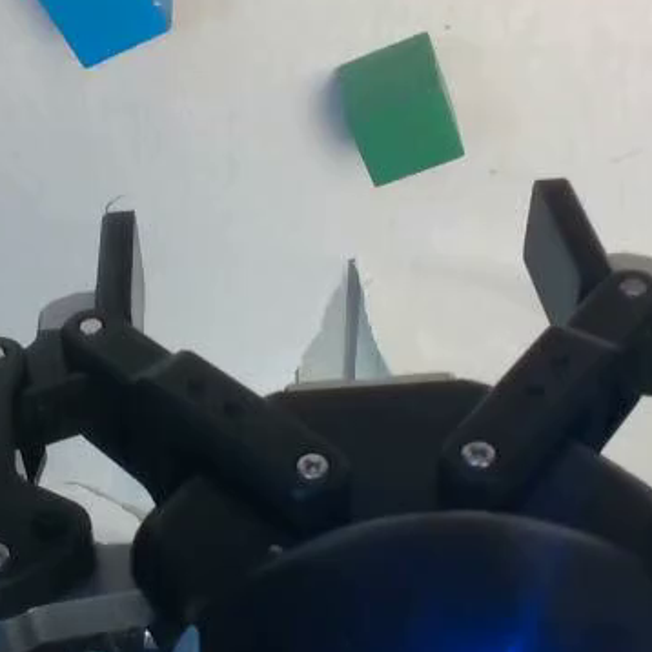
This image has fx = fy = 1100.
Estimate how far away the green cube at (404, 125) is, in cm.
58.9
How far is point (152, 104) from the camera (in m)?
0.62
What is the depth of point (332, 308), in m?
0.73
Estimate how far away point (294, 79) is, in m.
0.61
